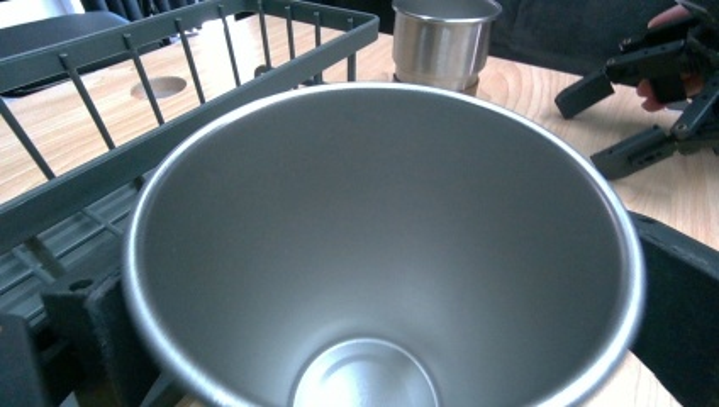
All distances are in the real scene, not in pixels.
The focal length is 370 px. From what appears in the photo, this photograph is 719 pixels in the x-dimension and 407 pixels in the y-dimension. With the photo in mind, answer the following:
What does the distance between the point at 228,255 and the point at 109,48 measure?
132mm

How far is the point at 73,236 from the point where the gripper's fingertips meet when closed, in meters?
0.13

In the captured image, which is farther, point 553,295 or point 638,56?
point 638,56

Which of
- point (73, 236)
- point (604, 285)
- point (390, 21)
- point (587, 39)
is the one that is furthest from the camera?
point (390, 21)

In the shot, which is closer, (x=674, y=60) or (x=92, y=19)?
(x=674, y=60)

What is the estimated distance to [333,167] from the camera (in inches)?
4.15

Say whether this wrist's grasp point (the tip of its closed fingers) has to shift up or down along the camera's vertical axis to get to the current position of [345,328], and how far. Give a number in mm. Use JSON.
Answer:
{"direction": "down", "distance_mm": 35}

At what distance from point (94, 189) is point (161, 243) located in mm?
40

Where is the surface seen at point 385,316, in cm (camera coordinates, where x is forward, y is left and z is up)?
(12.5, -0.9, -3.8)

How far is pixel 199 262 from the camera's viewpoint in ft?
0.26

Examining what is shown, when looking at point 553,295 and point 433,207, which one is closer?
point 553,295

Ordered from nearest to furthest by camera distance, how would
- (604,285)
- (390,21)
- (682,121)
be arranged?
(604,285) → (682,121) → (390,21)

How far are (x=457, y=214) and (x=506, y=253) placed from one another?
0.057ft

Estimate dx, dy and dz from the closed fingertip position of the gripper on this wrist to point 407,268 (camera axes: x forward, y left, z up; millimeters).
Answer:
(5, -6, -13)

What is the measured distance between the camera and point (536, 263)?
8.3 centimetres

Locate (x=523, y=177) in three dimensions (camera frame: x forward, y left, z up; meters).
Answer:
(0.086, -0.038, 0.006)

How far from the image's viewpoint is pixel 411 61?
10.73 inches

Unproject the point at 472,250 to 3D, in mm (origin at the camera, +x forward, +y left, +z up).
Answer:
(102, -31, -13)

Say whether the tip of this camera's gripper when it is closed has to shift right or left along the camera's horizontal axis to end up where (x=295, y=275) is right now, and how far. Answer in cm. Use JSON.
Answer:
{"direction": "left", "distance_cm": 2.9}

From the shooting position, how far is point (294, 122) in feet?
0.30

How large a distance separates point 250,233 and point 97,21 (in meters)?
1.24

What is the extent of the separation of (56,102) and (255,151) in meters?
0.34

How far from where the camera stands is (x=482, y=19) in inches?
9.50

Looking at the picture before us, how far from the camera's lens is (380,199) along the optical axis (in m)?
0.11

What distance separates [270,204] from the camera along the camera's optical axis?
10.0 cm

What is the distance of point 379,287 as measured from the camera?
0.12 metres

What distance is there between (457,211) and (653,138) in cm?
19.5
